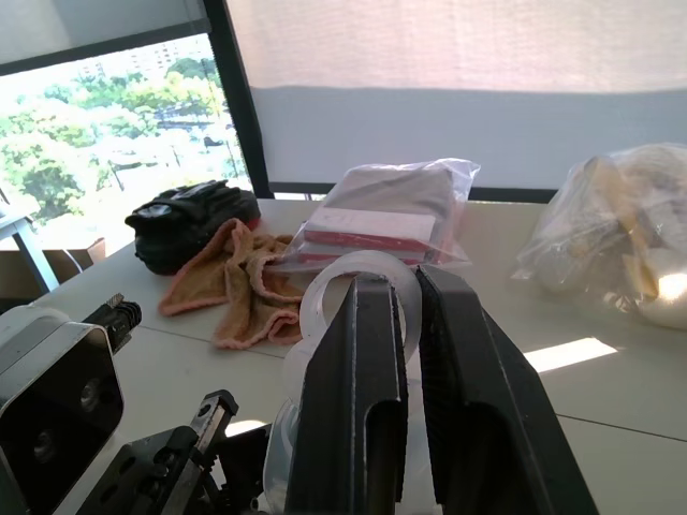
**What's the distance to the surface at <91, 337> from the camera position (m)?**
0.134m

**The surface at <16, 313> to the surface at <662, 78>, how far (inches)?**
36.8in

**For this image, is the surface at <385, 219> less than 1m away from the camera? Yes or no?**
Yes

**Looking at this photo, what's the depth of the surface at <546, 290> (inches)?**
18.2in

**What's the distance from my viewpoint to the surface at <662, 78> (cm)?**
71.7cm

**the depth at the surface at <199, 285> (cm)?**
56.1cm

